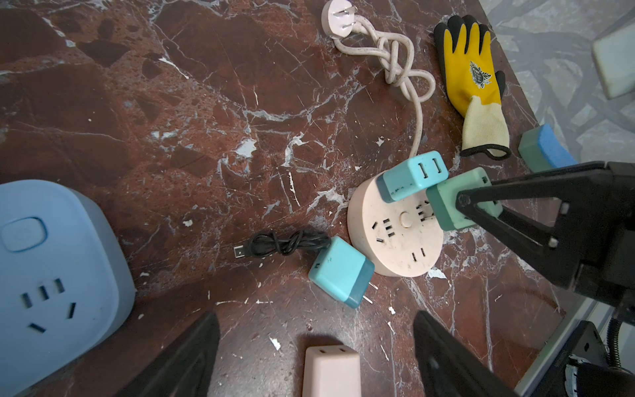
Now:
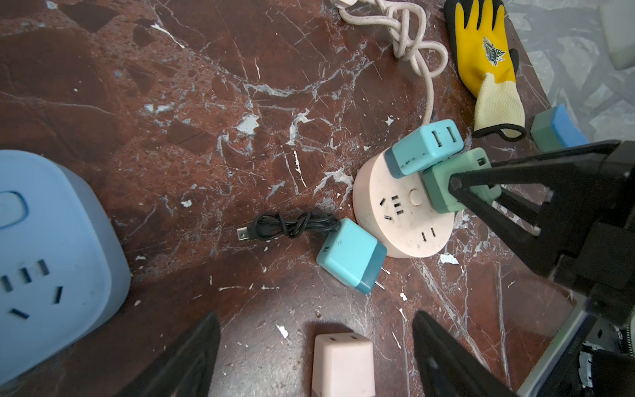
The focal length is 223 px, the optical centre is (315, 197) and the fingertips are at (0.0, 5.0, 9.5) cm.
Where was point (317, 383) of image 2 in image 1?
[307, 394]
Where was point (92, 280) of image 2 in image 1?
[102, 297]
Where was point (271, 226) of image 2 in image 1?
[266, 244]
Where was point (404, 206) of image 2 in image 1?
[395, 228]
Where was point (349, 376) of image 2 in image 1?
[337, 388]
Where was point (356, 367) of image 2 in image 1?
[343, 379]
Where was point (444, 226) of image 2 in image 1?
[434, 246]
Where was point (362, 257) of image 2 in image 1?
[351, 274]
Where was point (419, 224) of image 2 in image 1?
[409, 245]
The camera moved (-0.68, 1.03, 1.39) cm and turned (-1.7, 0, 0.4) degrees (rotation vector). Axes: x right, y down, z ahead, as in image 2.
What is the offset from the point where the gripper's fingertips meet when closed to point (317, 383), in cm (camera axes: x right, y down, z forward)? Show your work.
Match in image 1: (307, 394)
Lens distortion: small
With the camera's turn undone = (307, 394) rotated by (1.7, 0, -0.4) degrees = (309, 383)
Disparity in x = 309 - 317 = -8 px, too small to triangulate
Estimated depth: about 15.6 cm
Right of the camera: about 0.2 cm
Down from the camera: about 12.2 cm
From the fingertips = (right, down, depth) - fingertips = (0.2, 12.2, 15.6) - (0.0, 5.0, 9.5) = (0.2, 7.2, 6.1) cm
Between the fingers? no
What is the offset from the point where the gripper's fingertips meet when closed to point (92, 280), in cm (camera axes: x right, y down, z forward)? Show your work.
Match in image 1: (102, 297)
Lens distortion: small
With the camera's turn undone = (102, 297) rotated by (1.7, 0, -0.4) degrees = (105, 291)
Disparity in x = 105 - 92 = 13 px
Pixels from centre = 105 - 315 = -210 px
Depth = (focal length * move right - pixels from centre * move ahead) / disparity = (223 * (-0.68) - (-210) * 1.39) / 13 = (-151.64 - (-291.9)) / 13 = 140.26 / 13 = 10.8 cm
Right of the camera: about -10.8 cm
Down from the camera: about 3.8 cm
From the fingertips = (right, down, depth) - fingertips = (-10.8, 3.8, 10.8) - (0.0, 5.0, 9.5) = (-10.8, -1.2, 1.3) cm
Between the fingers? no
